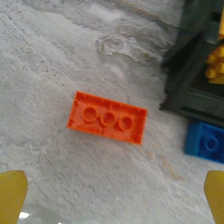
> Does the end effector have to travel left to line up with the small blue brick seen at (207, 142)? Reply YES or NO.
NO
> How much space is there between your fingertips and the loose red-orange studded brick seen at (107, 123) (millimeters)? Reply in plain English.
From the end effector fingertips to the loose red-orange studded brick seen at (107, 123) it is 69 millimeters.
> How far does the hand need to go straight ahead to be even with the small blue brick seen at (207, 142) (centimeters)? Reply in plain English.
Ignoring sideways offset, the small blue brick seen at (207, 142) is ahead of the fingertips along the gripper's axis by 7.3 centimeters.
